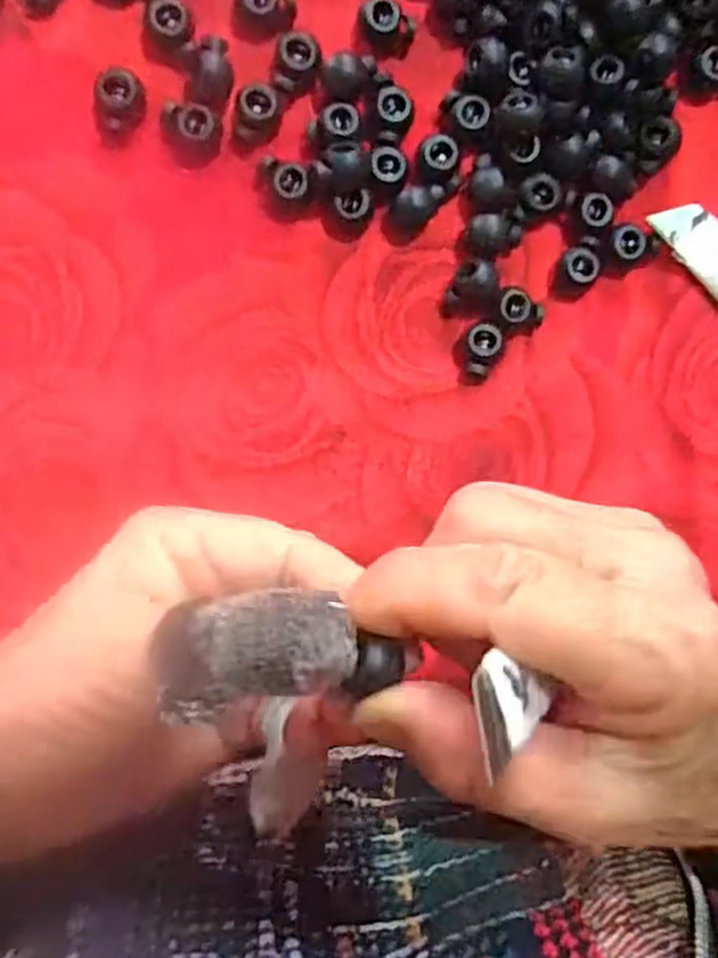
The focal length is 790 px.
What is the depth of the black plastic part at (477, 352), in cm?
28.0
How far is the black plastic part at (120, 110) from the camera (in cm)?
25.7
